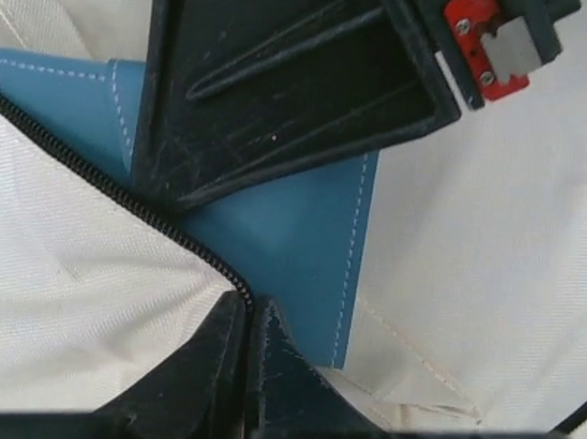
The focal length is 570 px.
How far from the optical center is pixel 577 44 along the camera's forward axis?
22.6 cm

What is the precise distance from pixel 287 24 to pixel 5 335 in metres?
0.122

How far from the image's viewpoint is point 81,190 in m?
0.142

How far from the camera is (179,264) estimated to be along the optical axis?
0.145 meters

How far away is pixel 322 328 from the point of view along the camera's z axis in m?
0.154

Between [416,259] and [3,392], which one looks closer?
[3,392]

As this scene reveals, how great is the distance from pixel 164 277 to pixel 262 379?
0.215 ft

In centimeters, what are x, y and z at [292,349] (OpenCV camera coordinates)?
(0.0, 2.4, 10.5)

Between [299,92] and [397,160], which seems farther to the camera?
[397,160]

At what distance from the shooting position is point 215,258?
14.6 centimetres

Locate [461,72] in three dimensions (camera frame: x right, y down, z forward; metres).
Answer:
(0.029, -0.025, 0.098)

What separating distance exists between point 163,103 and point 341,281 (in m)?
0.065

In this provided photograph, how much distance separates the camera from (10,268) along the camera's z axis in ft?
0.508

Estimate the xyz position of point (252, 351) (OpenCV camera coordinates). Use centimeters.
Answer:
(-0.7, 2.4, 10.4)

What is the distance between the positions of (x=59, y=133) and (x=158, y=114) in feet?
0.115

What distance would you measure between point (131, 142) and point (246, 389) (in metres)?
0.078

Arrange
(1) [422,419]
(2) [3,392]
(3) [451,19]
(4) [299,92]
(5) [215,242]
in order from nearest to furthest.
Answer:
(3) [451,19], (4) [299,92], (5) [215,242], (2) [3,392], (1) [422,419]

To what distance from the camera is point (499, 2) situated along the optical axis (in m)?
0.088

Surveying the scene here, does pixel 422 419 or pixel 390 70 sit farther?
pixel 422 419

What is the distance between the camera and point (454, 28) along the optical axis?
0.304 ft

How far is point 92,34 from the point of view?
219 millimetres

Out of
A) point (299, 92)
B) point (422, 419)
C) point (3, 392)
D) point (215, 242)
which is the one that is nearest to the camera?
point (299, 92)
